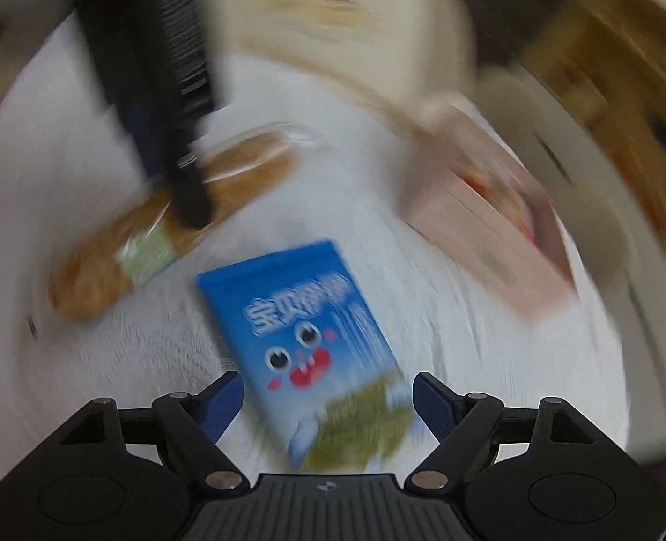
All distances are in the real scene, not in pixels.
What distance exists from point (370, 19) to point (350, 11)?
0.098 ft

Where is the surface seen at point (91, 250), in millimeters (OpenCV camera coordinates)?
(-123, -12, 148)

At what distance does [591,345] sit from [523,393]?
0.295 m

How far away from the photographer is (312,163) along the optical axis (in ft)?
1.089

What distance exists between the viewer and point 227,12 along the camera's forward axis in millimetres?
350

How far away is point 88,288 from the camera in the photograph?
5.75 inches

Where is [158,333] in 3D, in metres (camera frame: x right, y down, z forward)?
(-0.102, 0.035, 0.183)

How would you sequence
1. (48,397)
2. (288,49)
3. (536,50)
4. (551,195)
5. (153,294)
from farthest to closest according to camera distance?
(536,50) > (551,195) > (288,49) > (153,294) > (48,397)

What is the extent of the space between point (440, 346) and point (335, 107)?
31.4 centimetres

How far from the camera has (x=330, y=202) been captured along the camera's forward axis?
31.5 cm

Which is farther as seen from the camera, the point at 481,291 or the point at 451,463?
the point at 481,291

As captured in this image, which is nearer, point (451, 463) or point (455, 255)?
point (451, 463)

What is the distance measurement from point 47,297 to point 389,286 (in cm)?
25.9

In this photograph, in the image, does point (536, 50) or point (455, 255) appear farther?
point (536, 50)

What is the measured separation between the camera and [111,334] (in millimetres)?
168

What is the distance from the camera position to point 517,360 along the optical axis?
13.35 inches

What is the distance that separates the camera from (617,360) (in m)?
0.539

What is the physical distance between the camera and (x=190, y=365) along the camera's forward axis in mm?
183

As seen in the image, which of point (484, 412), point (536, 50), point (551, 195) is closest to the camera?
point (484, 412)

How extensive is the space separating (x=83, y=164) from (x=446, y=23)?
746 millimetres

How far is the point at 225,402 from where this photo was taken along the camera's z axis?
0.106 metres

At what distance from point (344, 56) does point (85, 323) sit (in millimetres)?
429

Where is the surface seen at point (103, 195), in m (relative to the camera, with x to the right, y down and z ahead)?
(-0.163, -0.057, 0.206)
